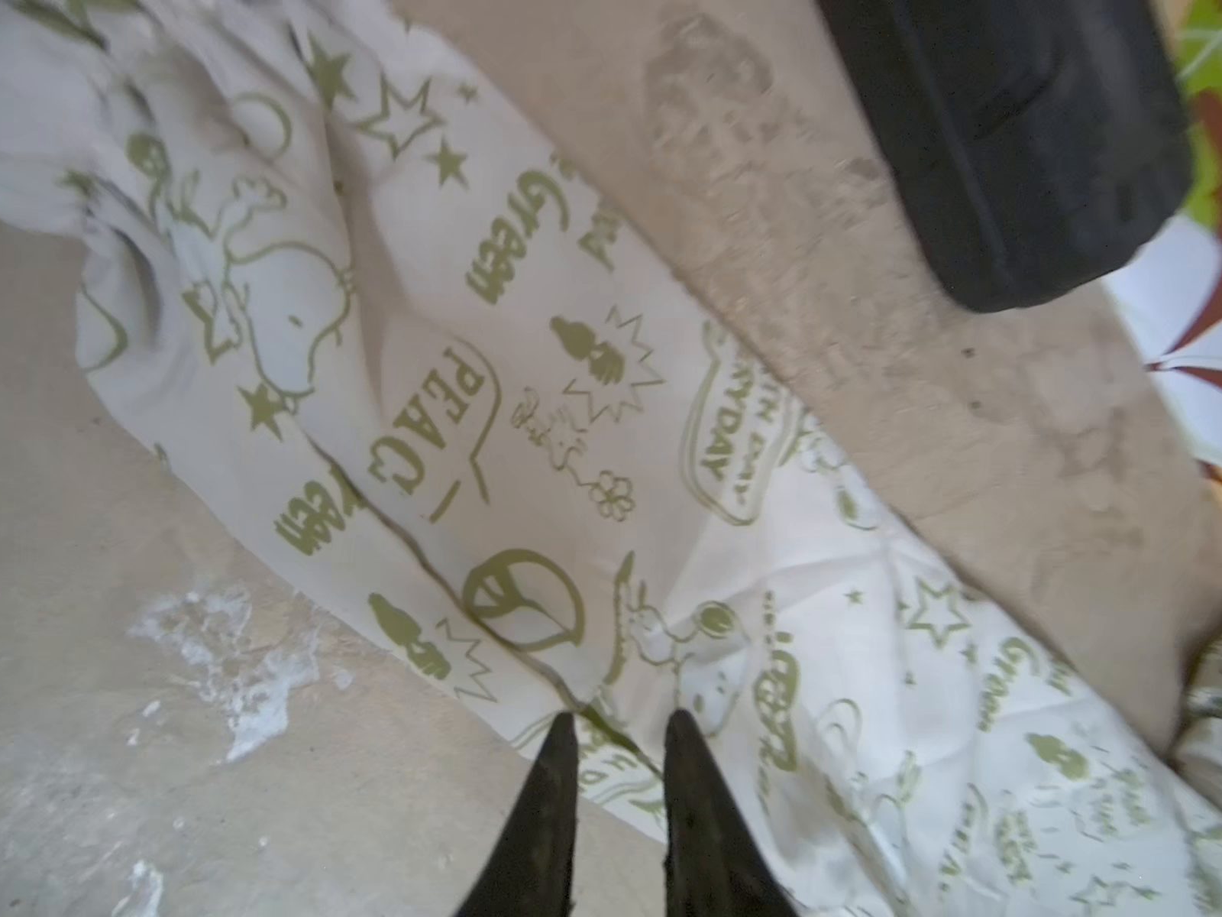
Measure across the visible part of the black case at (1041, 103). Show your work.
Physical size ~ 13.1 cm
Edge pixels: (891, 167), (1164, 52)
Apparent size = sqrt((1164 - 891)**2 + (167 - 52)**2) = 296 px
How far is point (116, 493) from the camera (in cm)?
12.3
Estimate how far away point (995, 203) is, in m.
0.216
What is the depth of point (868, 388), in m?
0.232
